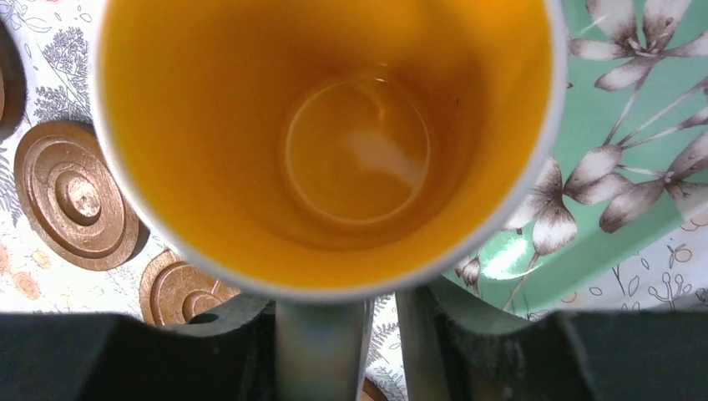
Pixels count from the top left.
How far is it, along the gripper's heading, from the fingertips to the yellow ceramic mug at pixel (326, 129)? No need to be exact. about 4 centimetres
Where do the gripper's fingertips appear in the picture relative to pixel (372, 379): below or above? above
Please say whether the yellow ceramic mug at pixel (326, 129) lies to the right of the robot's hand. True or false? false
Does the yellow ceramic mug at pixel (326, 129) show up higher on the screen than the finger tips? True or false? true
